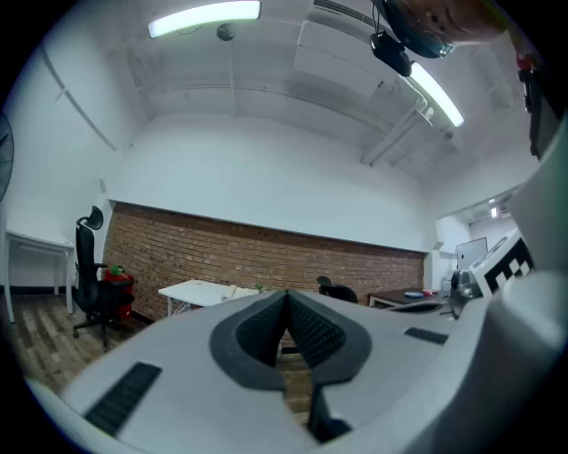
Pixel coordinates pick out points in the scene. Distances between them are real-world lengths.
d(the spot at (287, 124), the spot at (368, 177))	1.51 meters
the spot at (321, 217) camera range	1.50 meters
deeper object, the table seen at (200, 290) vs the spot at (370, 176)	the spot at (370, 176)
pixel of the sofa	sofa not visible
